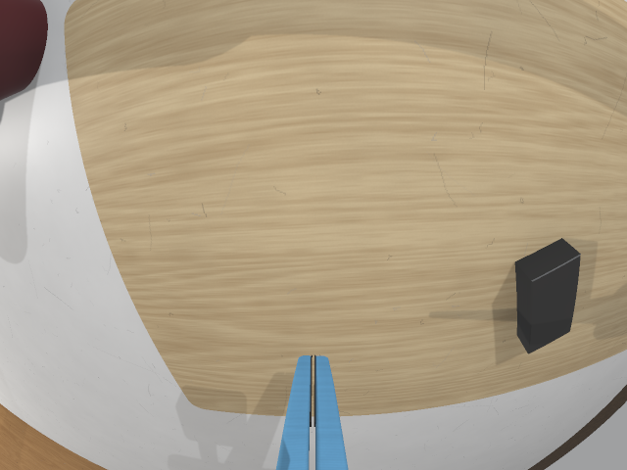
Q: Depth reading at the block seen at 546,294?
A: 5.2 inches or so.
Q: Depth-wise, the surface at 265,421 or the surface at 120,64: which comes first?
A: the surface at 120,64
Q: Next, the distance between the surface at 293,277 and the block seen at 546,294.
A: About 5.7 inches, straight-line.
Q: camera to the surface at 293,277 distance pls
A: 6.1 inches or so.
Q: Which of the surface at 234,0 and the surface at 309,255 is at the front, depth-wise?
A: Going with the surface at 234,0.
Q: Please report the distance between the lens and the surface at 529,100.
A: Looks like 4.2 inches.
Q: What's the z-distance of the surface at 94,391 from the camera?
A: Roughly 9.9 inches.
